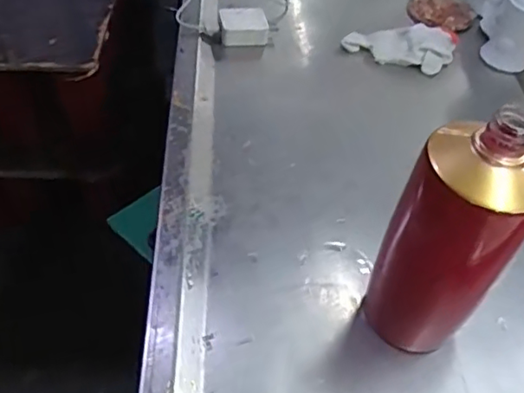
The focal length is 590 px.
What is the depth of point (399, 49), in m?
0.723
